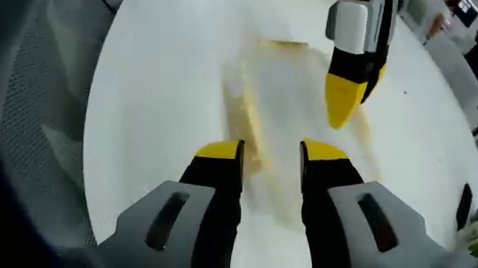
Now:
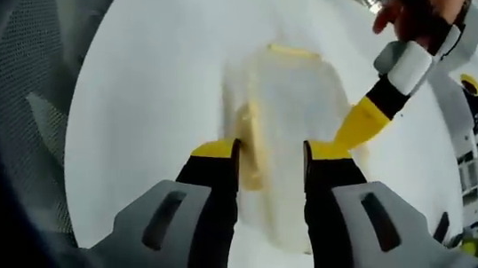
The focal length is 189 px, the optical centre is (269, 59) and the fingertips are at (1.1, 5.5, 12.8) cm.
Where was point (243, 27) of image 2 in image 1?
[234, 30]
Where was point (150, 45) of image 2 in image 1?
[150, 60]
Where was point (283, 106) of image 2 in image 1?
[278, 95]
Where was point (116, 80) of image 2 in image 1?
[122, 96]
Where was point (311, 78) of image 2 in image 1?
[300, 66]
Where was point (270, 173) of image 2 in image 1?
[270, 155]
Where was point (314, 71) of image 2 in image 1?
[303, 59]
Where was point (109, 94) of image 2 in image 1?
[117, 110]
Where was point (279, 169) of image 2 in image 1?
[281, 155]
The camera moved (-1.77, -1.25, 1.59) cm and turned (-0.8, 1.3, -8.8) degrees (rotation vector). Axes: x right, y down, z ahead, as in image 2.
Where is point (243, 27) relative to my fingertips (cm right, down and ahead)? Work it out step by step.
Match in image 1: (234, 30)
Lens distortion: small
With the camera's turn undone = (234, 30) rotated by (0.8, -1.3, 8.8) degrees = (235, 22)
Shift in x = 235 − 243 = -8 px, too small to triangulate
Depth ≈ 28.2 cm
Right of the camera = (x − centre x) × depth / focal length = (243 − 269) × 28.2 / 189 = -3.9 cm
Down from the camera = (y − centre y) × depth / focal length = (27 − 59) × 28.2 / 189 = -4.8 cm
Offset = (right, down, depth) − fingertips = (-3.9, -4.8, 28.2) − (1.1, 5.5, 12.8) = (-5.0, -10.3, 15.4) cm
Between the fingers? no
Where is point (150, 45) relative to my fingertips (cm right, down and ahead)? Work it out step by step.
Match in image 1: (150, 60)
Lens distortion: too large to triangulate
Depth ≈ 19.1 cm
Right of the camera ≈ -14.1 cm
Down from the camera ≈ -1.6 cm
Offset = (right, down, depth) − fingertips = (-14.1, -1.6, 19.1) − (1.1, 5.5, 12.8) = (-15.2, -7.1, 6.3) cm
Between the fingers? no
